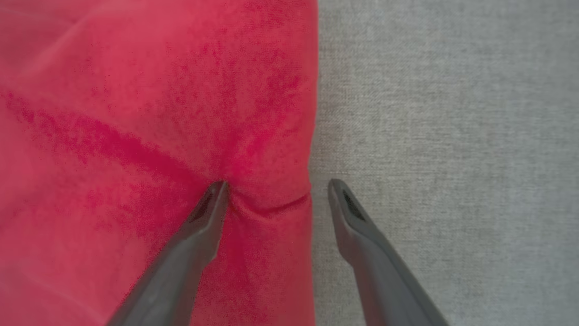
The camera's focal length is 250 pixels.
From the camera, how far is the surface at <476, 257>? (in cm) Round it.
Roughly 11 cm.
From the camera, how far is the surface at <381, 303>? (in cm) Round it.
Roughly 6 cm.
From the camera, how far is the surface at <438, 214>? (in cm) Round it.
Roughly 11 cm.
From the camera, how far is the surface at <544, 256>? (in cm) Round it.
Roughly 11 cm.
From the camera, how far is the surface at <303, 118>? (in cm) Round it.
Roughly 10 cm.
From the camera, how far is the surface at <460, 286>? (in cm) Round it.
Roughly 11 cm.
